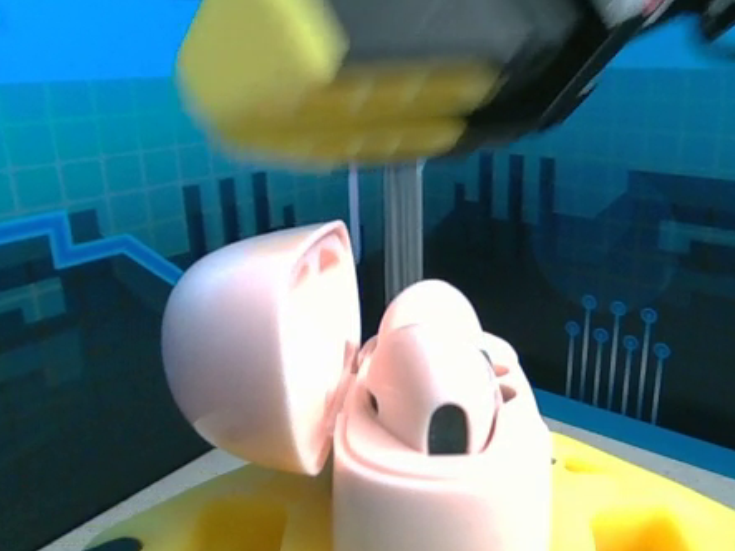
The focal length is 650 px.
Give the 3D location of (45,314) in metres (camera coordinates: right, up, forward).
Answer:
(-0.274, -0.032, 0.581)

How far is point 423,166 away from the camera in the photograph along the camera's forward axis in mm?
873

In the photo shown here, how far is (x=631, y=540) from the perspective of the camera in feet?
0.231

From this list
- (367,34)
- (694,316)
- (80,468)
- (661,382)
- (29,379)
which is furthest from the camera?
(661,382)

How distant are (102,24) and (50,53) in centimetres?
5.3

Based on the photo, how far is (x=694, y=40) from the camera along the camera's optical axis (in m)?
0.606

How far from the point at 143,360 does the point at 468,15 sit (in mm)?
609

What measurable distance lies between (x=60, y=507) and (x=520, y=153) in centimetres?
60.5

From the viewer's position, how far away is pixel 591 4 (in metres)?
0.118

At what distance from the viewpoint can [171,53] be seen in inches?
24.32

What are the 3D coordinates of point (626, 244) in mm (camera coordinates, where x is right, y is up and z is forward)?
(297, 35, 716)

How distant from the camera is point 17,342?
568mm

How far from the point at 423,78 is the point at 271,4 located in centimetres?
3.1

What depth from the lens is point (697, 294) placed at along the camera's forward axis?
2.222 ft

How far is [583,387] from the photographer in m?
0.806

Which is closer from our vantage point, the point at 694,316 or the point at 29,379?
the point at 29,379

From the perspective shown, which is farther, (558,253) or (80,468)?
(558,253)

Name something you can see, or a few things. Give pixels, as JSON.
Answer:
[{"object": "pink earbud", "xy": [435, 377]}]
